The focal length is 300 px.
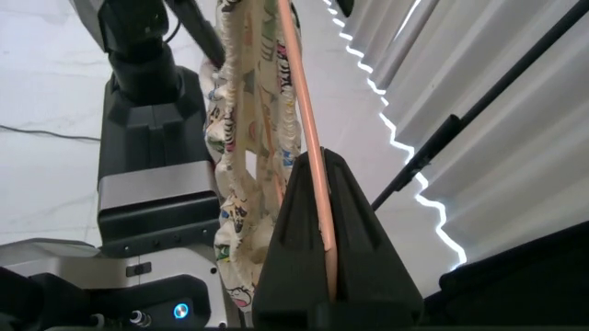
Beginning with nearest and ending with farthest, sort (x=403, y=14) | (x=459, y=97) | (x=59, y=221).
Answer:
(x=59, y=221) → (x=459, y=97) → (x=403, y=14)

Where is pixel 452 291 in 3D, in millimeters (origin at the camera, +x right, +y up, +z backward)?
(356, -284, -661)

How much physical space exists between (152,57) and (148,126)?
0.332ft

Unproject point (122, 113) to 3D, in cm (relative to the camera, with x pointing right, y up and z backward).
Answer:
(-26.0, 7.9, -45.0)

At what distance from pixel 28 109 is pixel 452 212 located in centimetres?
193.3

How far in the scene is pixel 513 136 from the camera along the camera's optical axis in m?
1.10

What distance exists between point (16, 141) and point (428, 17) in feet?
6.35

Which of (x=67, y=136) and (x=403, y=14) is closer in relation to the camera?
(x=67, y=136)

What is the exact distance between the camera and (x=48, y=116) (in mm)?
1262

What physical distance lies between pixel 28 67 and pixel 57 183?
0.74 metres

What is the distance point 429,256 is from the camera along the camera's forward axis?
1.31 m

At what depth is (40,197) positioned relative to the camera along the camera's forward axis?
1.05m

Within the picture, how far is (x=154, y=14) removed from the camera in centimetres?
36.8

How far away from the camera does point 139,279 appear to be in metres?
0.34

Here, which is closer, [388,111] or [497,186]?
[497,186]

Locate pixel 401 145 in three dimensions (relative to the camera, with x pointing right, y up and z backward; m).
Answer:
(0.603, 0.109, -1.659)

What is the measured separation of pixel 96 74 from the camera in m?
1.45

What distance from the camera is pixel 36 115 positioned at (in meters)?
1.26

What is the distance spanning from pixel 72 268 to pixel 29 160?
1.16 metres

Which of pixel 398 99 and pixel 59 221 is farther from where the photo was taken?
pixel 398 99

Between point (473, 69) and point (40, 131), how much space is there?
1826 millimetres

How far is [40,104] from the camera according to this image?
129.1cm

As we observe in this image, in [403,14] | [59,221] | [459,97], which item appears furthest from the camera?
[403,14]
